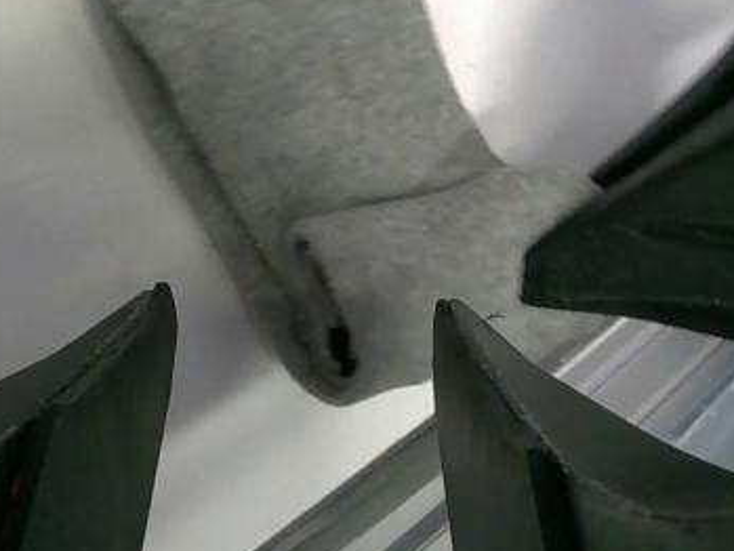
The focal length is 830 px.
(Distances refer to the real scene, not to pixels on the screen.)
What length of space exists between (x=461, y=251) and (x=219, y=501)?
0.269 feet

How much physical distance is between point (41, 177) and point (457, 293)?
94 millimetres

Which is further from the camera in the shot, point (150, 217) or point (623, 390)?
point (623, 390)

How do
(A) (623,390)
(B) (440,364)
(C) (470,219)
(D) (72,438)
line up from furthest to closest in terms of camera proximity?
(A) (623,390), (C) (470,219), (B) (440,364), (D) (72,438)

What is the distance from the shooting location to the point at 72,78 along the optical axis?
156 millimetres

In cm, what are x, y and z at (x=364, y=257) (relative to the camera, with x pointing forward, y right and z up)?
(18.2, -0.1, 0.4)

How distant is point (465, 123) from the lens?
21.8cm

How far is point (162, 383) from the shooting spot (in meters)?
0.141

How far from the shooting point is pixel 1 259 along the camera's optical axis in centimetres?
15.3

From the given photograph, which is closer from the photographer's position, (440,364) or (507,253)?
(440,364)

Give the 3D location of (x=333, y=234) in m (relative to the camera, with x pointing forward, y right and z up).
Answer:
(0.182, -0.008, 0.009)

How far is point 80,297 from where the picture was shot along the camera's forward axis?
16.5cm

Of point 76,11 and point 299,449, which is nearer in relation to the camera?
point 76,11

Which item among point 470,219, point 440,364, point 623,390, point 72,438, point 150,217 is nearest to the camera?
point 72,438

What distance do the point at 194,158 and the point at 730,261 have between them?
123 millimetres

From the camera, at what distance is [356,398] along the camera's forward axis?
0.191 m

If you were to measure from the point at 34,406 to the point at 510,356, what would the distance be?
0.203 ft

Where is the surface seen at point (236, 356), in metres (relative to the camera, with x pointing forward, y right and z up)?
(0.193, -0.031, -0.019)

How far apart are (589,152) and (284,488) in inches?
5.79

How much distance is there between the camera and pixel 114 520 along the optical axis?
0.114 metres

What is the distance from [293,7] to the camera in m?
0.179

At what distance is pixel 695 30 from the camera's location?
0.998ft
